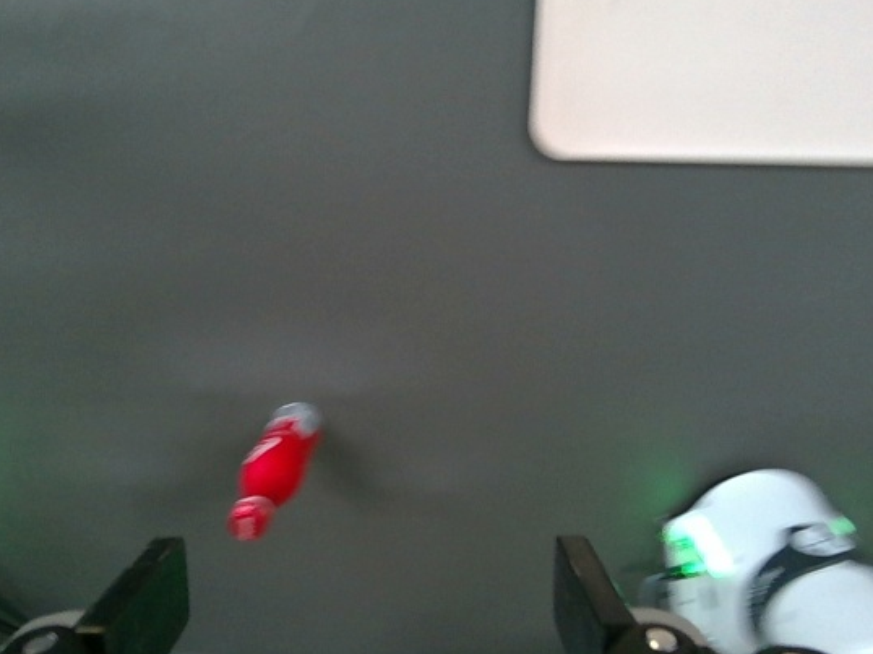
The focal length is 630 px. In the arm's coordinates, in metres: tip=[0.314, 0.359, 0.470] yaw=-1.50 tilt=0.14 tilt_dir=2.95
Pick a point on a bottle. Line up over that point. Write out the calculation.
Bottle: at (276, 471)
Spot straight below the gripper: (413, 260)
Error right in the picture ~ -0.118 m
Error up in the picture ~ -0.164 m
Picture right, in the arm's axes = (cos(yaw), sin(yaw)) = (cos(-1.50), sin(-1.50)) = (0.071, -0.997)
Picture up, in the arm's axes = (-sin(yaw), cos(yaw)) = (0.997, 0.071)
Move = error right * picture right + error up * picture up = -0.118 * (0.071, -0.997) + (-0.164) * (0.997, 0.071) = (-0.172, 0.106) m
Goal = tip + move = (0.314, 0.359) + (-0.172, 0.106) = (0.142, 0.465) m
Distance to move = sqrt((-0.172)**2 + 0.106**2) = 0.202 m
Lined up before moving (within 0.02 m)? 0.202 >= 0.02, so no
